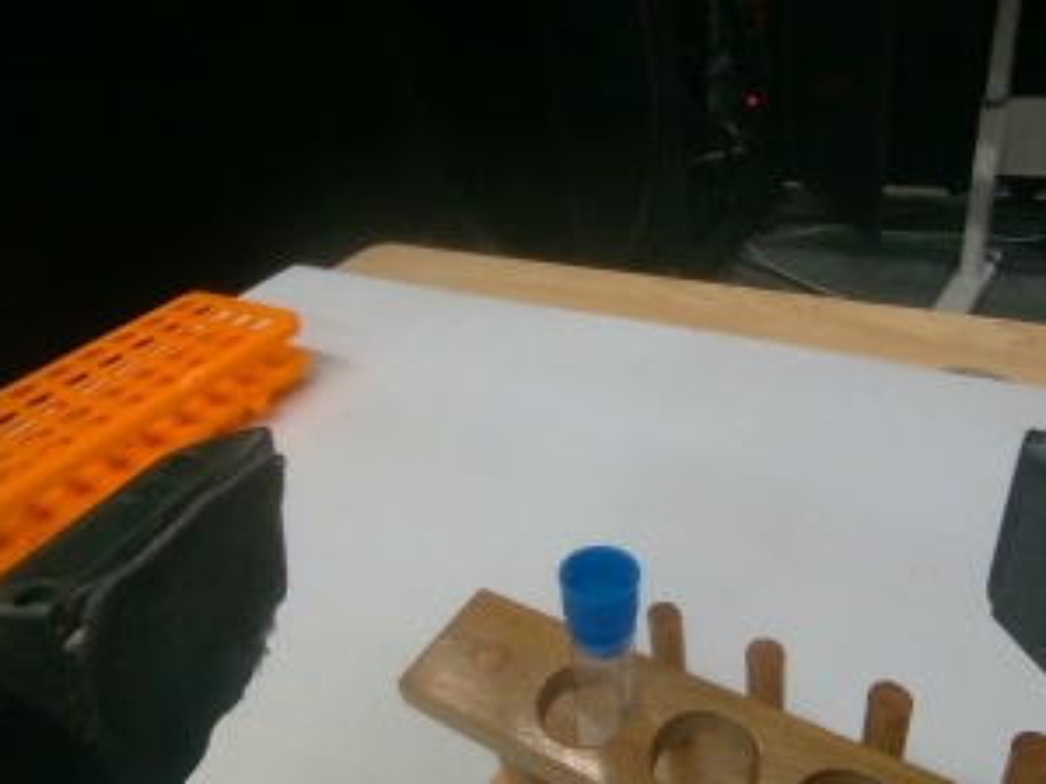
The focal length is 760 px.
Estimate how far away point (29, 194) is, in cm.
100.2
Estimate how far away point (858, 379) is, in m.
0.396
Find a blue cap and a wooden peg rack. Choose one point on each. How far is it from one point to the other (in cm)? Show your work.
Blue cap: at (599, 568), depth ≈ 15.3 cm
Wooden peg rack: at (715, 768), depth ≈ 16.6 cm
Gap across the image ≈ 5.3 cm
Depth gap = 16.6 - 15.3 = 1.3 cm
Distance = √(gap across the image² + depth gap²) = √(5.3² + 1.3²) = 5.5 cm
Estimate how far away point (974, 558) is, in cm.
29.0
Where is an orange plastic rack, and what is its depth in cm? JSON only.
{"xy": [5, 470], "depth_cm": 37.9}
